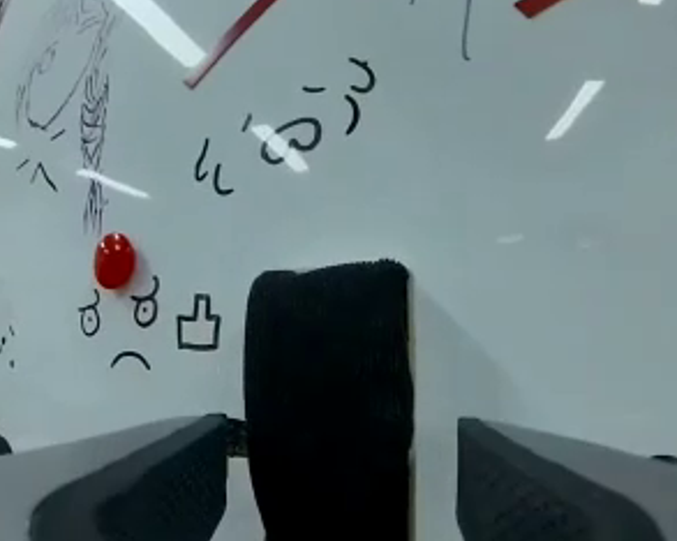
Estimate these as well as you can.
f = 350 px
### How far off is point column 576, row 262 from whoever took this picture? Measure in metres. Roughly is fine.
0.11 metres

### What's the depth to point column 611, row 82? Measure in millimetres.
110 millimetres

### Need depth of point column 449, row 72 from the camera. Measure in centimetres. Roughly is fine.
13 centimetres

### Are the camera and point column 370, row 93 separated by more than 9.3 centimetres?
yes

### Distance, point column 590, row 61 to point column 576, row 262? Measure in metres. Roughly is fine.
0.09 metres

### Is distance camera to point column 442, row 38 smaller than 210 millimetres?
yes

